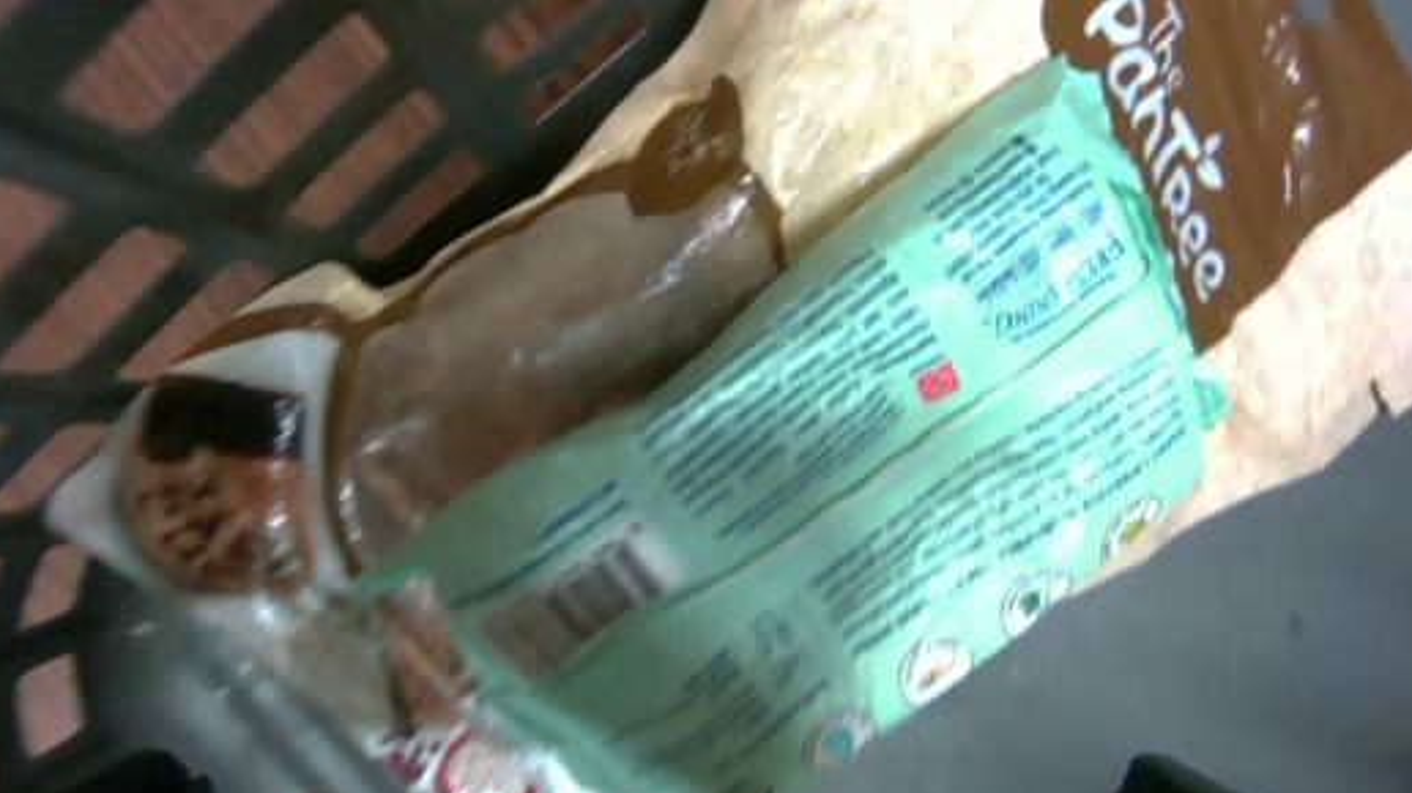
physical length of the teal packet = 11.7 cm
camera depth of the teal packet = 12.6 cm
